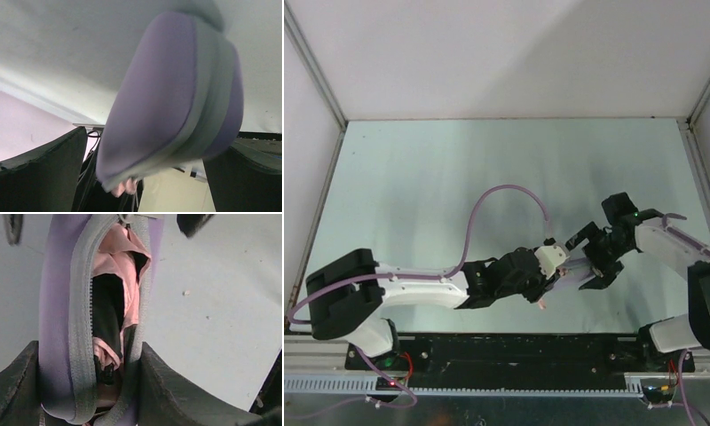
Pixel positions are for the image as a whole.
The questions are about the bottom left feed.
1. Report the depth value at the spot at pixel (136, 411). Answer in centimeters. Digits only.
12.7
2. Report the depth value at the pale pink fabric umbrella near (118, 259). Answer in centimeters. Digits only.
11.7
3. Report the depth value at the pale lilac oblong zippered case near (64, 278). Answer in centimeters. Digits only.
11.1
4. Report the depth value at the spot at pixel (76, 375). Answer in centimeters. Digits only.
11.0
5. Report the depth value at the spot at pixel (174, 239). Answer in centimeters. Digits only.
22.3
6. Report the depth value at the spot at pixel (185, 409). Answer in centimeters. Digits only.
7.9
